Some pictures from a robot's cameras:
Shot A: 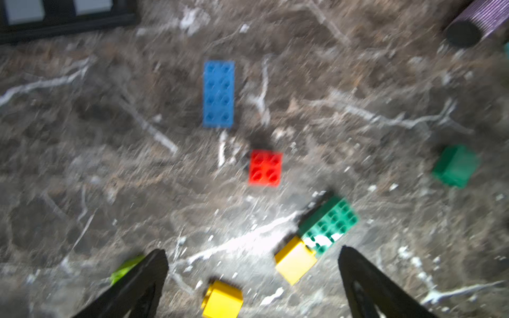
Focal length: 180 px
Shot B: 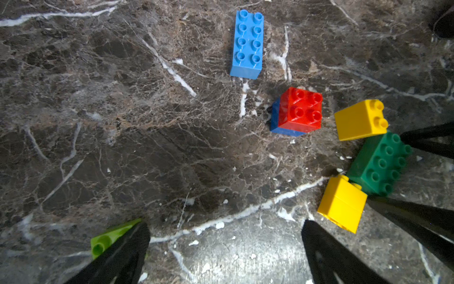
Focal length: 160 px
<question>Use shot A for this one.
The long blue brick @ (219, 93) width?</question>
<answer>about 3.3 centimeters</answer>
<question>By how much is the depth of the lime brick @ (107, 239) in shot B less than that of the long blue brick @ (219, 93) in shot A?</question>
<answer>7.1 centimeters</answer>
